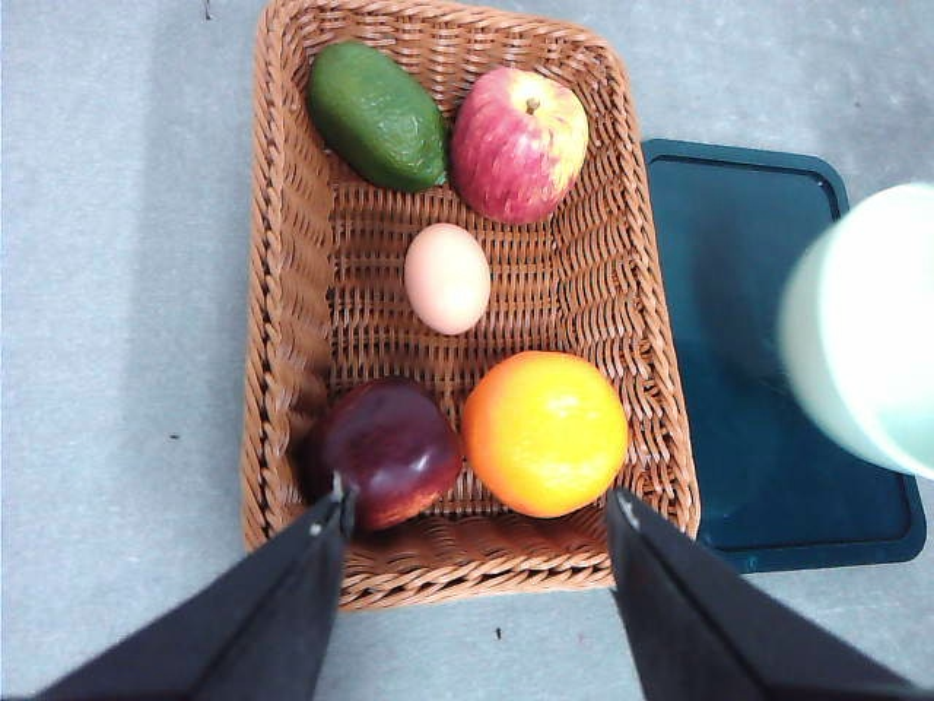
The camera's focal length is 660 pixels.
farther item, the pale egg at (448, 279) vs the dark red fruit at (387, 449)	The pale egg
farther item, the bowl at (869, 336) vs the red-yellow apple at (518, 142)	The bowl
point-to-point distance the dark red fruit at (387, 449)–the red-yellow apple at (518, 142)	0.161 m
width of the red-yellow apple at (518, 142) in scene	0.068 m
